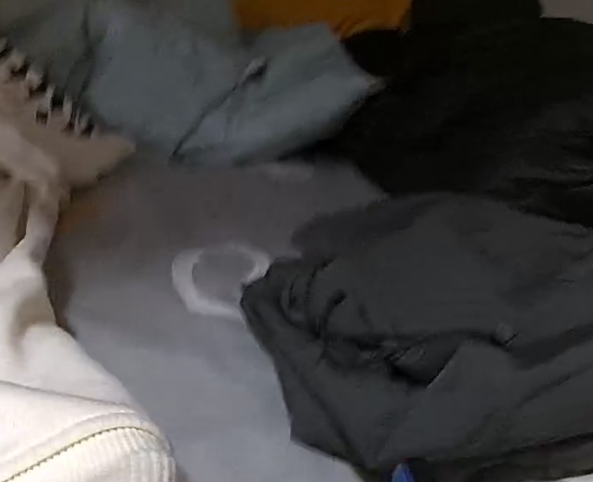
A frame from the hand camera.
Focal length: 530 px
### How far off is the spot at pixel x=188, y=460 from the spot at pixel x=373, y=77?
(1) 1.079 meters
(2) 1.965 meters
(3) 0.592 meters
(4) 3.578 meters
(3) 0.592 meters

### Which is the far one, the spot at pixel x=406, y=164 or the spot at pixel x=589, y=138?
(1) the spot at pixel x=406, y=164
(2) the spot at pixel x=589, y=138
(1) the spot at pixel x=406, y=164

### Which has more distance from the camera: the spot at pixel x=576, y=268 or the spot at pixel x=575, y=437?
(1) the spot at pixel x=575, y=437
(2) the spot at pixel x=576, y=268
(2) the spot at pixel x=576, y=268

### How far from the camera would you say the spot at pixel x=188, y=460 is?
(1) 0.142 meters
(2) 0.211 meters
(2) 0.211 meters

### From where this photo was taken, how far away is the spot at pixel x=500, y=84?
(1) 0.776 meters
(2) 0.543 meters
(2) 0.543 meters

